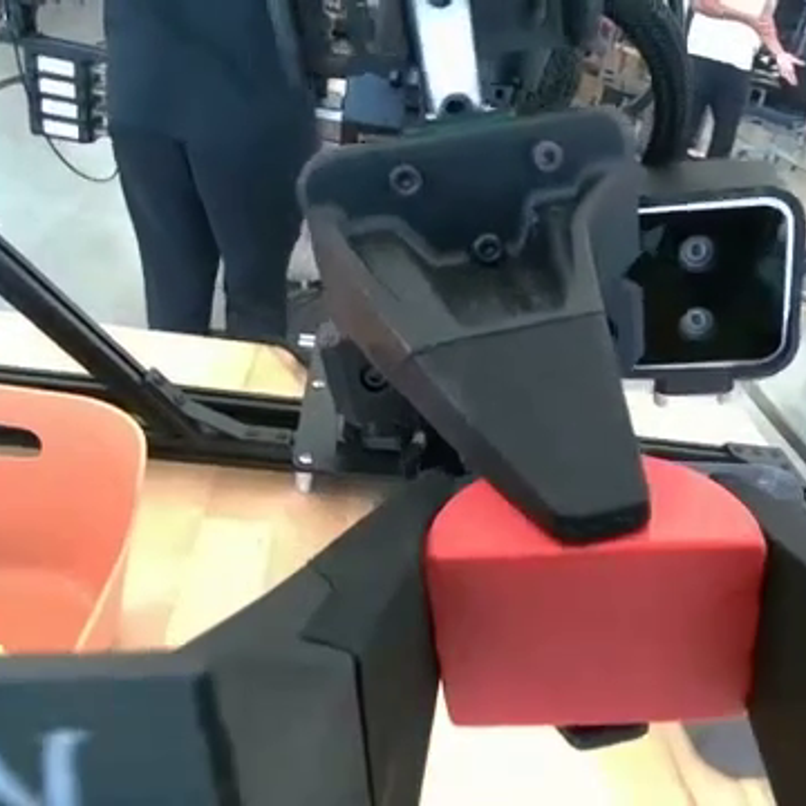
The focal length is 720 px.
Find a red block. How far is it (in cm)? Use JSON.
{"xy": [601, 634], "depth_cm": 8.5}
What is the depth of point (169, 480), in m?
0.492
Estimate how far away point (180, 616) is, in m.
0.401
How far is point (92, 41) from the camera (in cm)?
159.3
